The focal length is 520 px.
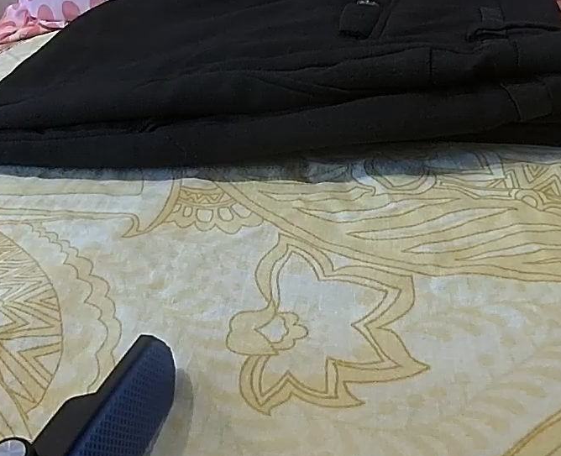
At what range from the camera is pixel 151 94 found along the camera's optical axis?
206 mm

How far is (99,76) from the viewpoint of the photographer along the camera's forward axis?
263mm

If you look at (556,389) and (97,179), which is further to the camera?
(97,179)

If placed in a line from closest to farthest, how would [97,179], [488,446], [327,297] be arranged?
[488,446] → [327,297] → [97,179]

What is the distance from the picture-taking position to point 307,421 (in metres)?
0.11

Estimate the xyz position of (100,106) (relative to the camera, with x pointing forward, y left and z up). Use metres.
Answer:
(0.212, 0.080, 0.050)

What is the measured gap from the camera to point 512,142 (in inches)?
7.39

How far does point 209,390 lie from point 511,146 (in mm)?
149

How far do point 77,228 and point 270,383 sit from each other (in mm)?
101

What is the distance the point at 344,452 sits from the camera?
0.10m

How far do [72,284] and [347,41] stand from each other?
0.17 meters

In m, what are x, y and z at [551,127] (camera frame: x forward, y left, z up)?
(0.180, -0.104, 0.039)

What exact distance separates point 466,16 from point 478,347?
0.20 m

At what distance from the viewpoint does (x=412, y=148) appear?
0.20m

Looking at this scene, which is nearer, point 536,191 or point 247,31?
point 536,191

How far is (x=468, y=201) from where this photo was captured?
0.542ft

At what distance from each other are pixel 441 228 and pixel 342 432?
0.08m

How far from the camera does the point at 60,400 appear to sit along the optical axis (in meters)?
0.12

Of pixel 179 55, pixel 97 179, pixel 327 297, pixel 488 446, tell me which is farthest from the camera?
pixel 179 55

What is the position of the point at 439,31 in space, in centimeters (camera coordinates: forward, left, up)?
(23.2, -7.5, 9.6)

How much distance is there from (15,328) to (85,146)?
0.10m

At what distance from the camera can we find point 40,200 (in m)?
0.20

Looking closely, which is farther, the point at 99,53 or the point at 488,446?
the point at 99,53
